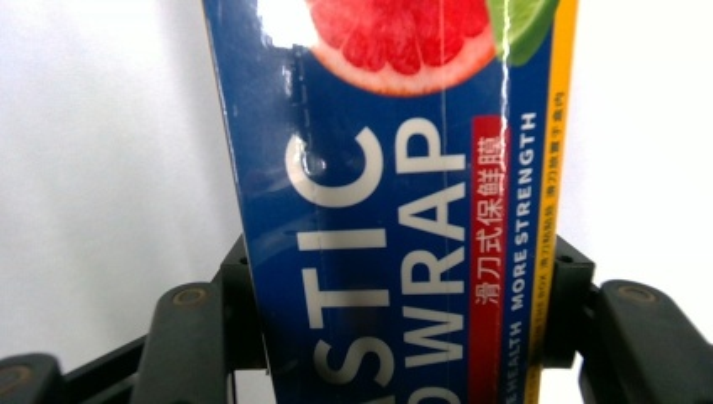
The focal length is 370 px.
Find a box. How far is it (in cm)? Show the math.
Position in the image: (394, 100)
Edge pixels: (239, 202), (555, 202)
Apparent span = 555 - 239 = 316 px
Physical span ≈ 5.3 cm
Depth = focal length × physical span / apparent span = 370 × 5.3 / 316 = 6.2 cm
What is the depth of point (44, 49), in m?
0.11
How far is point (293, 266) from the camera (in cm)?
6.5
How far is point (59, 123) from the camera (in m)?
0.12
